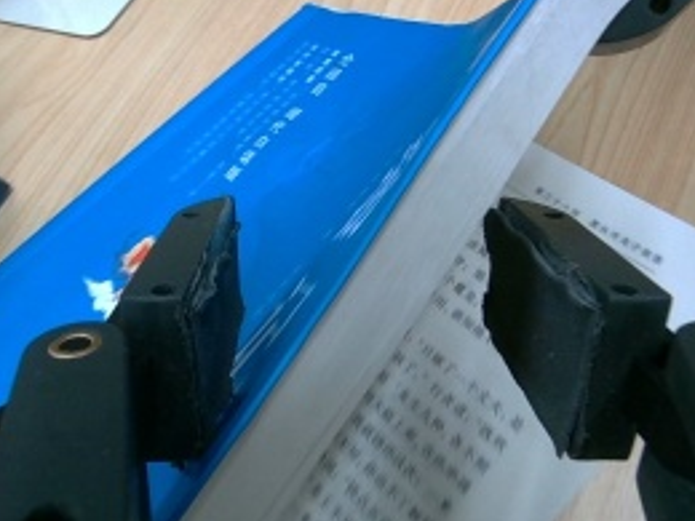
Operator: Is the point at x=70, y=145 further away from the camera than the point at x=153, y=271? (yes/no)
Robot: yes
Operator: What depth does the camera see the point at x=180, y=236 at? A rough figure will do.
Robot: 9 cm
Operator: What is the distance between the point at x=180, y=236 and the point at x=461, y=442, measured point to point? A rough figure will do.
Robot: 10 cm
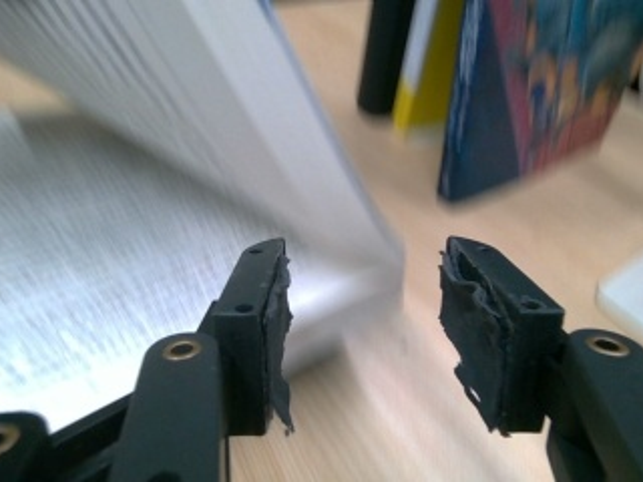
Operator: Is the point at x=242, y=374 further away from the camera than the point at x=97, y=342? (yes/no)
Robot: no
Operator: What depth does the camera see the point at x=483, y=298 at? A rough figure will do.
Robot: 8 cm
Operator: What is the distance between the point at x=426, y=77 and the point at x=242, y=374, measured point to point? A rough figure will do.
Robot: 28 cm
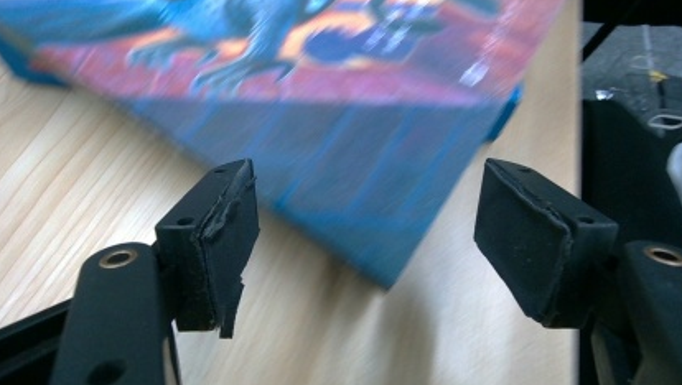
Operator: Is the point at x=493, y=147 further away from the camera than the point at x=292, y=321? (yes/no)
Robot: yes
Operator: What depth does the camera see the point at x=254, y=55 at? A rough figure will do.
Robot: 13 cm
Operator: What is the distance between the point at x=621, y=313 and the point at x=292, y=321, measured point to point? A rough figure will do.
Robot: 9 cm
